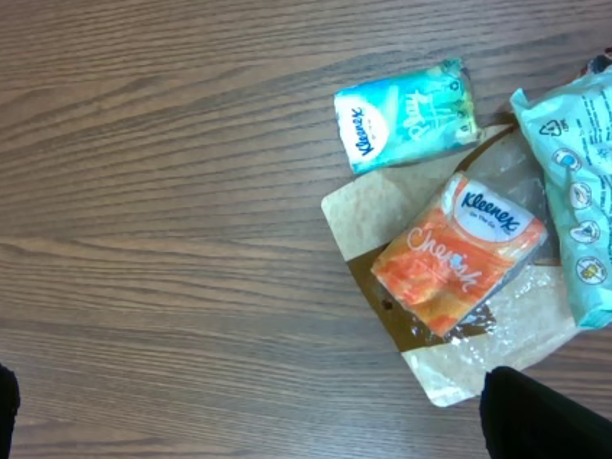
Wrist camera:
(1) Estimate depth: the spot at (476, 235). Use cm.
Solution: 24.2 cm
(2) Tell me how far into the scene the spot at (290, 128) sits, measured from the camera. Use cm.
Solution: 31.2 cm
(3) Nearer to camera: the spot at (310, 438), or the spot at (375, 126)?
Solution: the spot at (375, 126)
